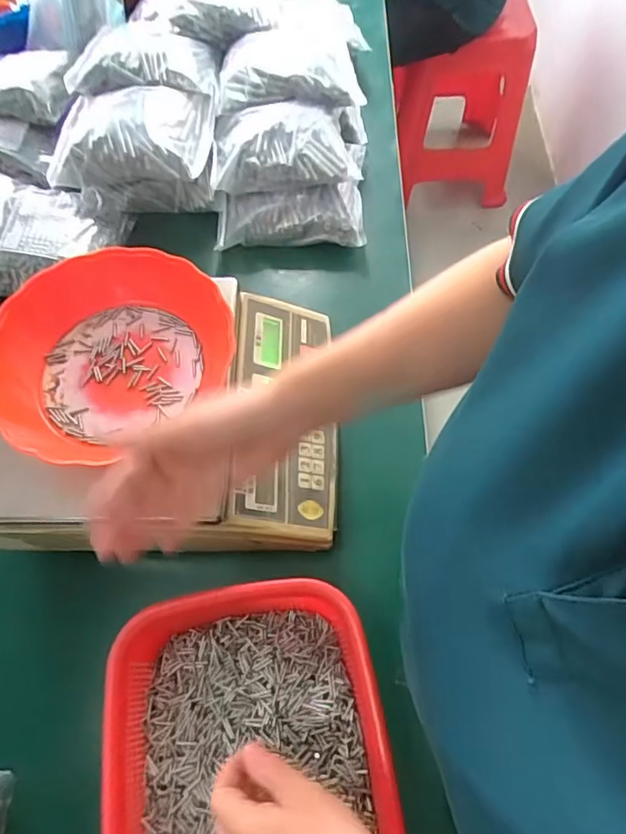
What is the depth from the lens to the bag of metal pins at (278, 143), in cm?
67.9
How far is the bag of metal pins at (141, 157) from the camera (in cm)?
69.7
